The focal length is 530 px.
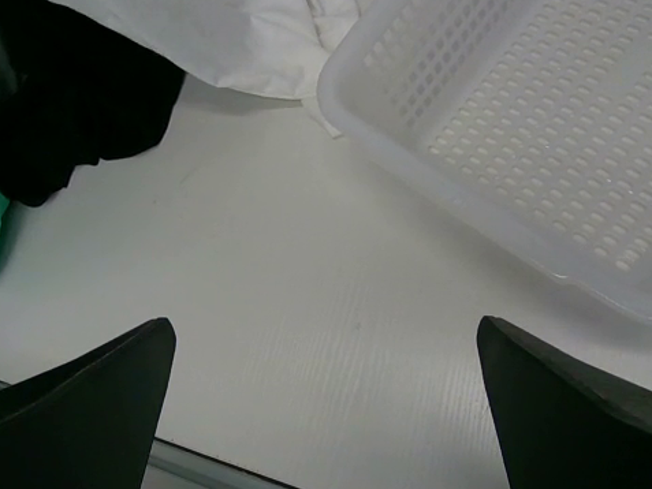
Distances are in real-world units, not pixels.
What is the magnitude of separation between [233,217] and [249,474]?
214 mm

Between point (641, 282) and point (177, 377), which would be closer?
point (641, 282)

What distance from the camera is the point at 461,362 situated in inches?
14.29

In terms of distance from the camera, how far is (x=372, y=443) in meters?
0.37

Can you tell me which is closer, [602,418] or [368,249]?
[602,418]

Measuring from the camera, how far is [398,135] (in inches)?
15.94

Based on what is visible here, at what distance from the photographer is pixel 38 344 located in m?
0.52

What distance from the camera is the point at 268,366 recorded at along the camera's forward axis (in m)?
0.41

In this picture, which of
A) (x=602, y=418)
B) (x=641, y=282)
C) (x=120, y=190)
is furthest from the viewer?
(x=120, y=190)

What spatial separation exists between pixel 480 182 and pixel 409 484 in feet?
0.72

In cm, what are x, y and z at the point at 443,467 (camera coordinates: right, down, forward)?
(7.8, 14.8, 34.5)

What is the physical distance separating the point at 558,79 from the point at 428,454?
0.29 m

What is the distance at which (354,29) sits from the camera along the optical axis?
1.165 feet

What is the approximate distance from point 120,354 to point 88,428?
0.064ft

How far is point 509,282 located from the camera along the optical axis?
369 mm

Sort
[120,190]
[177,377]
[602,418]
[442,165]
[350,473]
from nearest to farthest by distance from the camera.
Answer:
[602,418], [350,473], [442,165], [177,377], [120,190]

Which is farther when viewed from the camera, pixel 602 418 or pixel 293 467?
pixel 293 467

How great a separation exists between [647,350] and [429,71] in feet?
0.79

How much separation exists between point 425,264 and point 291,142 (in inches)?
6.66

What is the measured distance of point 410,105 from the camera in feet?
1.32

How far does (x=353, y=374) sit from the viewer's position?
1.274 ft

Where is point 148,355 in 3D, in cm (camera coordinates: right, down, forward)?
(-4.4, 2.7, 13.0)

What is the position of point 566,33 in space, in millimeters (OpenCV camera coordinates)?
(183, -161, 410)
